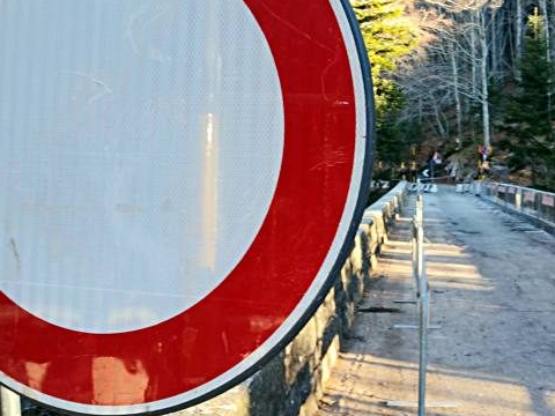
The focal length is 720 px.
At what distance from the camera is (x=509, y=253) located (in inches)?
610

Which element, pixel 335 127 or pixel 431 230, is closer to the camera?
pixel 335 127

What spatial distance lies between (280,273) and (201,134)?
243 mm

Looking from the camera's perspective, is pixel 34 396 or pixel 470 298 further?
pixel 470 298

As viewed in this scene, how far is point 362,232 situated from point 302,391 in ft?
18.1

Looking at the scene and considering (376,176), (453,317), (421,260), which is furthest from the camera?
(376,176)

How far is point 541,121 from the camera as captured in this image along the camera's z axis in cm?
3969

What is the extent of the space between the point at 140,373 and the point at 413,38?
1239 inches

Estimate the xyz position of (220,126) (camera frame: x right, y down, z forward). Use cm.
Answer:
(-9, -12, 110)

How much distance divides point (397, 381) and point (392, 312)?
117 inches

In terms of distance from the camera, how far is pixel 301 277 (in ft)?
3.55

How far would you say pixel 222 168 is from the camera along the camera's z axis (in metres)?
1.10

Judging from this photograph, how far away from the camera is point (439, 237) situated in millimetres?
18381

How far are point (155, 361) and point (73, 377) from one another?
129mm

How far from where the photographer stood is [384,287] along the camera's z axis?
36.9 ft

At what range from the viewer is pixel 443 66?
54.1 m

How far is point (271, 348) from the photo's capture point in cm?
106

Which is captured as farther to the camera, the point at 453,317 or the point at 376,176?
the point at 376,176

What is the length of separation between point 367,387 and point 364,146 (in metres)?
5.56

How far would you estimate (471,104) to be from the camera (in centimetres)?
5479

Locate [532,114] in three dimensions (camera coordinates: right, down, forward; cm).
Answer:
(1459, -532, 3978)

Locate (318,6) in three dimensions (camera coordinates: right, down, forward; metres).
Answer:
(0.06, -0.31, 1.08)

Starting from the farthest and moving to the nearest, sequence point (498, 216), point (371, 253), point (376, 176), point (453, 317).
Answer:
point (376, 176), point (498, 216), point (371, 253), point (453, 317)
